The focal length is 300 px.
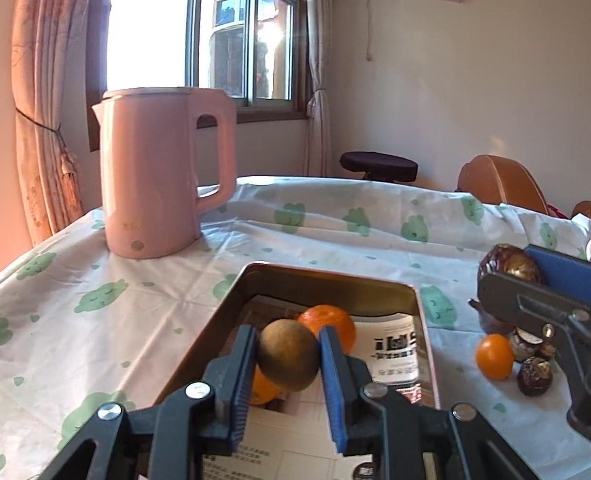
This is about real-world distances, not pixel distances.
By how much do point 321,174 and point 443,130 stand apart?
1123 millimetres

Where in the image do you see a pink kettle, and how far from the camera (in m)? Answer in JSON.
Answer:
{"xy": [155, 171], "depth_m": 0.322}

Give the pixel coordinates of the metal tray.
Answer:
(416, 312)

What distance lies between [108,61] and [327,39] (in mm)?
1795

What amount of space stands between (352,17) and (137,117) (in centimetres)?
263.7

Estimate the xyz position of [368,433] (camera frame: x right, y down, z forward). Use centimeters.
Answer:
(2.0, 5.0, 6.3)

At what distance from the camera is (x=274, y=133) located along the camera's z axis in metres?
1.940

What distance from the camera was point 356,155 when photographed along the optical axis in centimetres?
219.4

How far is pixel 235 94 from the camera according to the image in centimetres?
165.3

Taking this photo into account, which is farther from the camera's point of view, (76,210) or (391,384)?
(76,210)

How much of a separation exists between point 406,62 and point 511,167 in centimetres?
138.9

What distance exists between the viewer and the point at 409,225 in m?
0.427

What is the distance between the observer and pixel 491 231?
1.333 feet

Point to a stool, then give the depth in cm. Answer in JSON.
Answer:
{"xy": [378, 166], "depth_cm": 197.9}

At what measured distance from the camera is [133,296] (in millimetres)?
268

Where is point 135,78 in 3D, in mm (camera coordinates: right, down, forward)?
(-676, -711, 1000)

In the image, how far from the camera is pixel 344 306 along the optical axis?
0.259 meters

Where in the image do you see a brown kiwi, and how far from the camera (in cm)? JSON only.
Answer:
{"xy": [288, 355], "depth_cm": 10.2}

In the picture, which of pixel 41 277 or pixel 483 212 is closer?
pixel 41 277

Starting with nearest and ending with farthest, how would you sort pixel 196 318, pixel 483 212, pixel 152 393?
1. pixel 152 393
2. pixel 196 318
3. pixel 483 212

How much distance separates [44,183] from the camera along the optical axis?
0.608m
